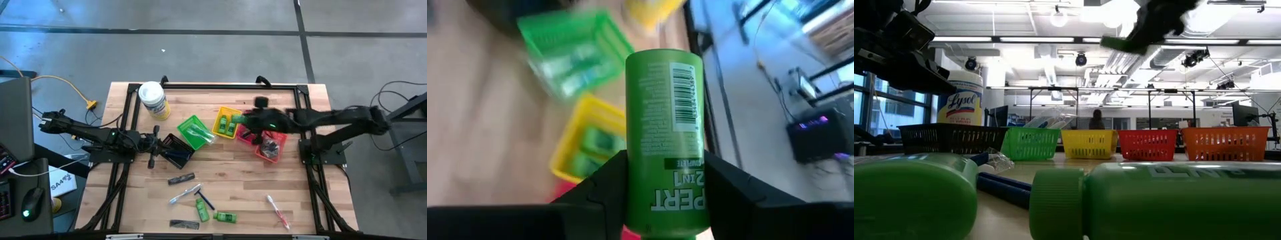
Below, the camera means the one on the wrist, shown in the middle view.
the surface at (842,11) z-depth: 3166 mm
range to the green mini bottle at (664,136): 82 mm
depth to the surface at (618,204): 75 mm
